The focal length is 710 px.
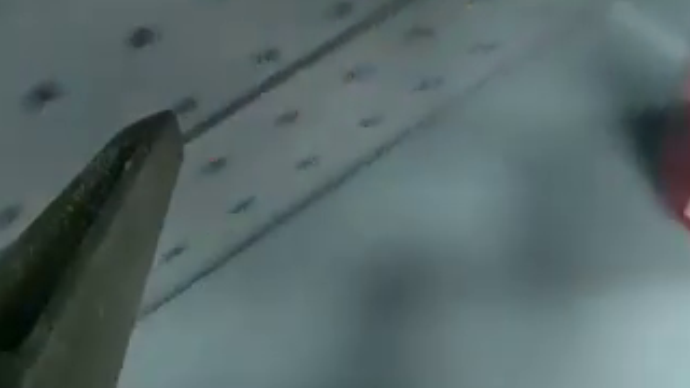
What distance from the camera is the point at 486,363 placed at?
7.72 inches

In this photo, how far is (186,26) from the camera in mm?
162

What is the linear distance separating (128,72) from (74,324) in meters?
0.085

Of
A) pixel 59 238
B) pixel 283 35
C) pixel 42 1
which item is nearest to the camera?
pixel 59 238

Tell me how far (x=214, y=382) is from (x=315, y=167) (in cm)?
6.9

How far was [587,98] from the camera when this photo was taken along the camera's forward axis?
0.237m

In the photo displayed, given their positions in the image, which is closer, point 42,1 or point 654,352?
point 42,1

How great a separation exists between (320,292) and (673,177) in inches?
4.33

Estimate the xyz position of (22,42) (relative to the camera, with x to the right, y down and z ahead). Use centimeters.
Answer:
(-6.2, -2.9, 14.2)

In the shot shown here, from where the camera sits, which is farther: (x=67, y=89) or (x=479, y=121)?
(x=479, y=121)

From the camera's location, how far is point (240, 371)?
0.206 meters

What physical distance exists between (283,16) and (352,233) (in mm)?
75

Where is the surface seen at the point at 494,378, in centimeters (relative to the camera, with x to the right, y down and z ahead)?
(4.1, 5.0, 19.4)

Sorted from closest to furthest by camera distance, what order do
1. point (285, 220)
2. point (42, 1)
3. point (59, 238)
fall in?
point (59, 238) < point (42, 1) < point (285, 220)

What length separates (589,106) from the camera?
0.235 m

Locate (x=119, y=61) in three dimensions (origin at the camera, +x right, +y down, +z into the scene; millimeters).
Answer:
(-48, -29, 157)

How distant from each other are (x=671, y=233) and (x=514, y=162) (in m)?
0.052

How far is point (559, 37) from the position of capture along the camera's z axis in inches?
9.97

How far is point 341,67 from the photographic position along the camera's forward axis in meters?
0.200

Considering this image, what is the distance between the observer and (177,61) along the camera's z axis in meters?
0.166

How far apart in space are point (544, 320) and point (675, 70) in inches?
4.13

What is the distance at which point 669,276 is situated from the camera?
0.201 meters
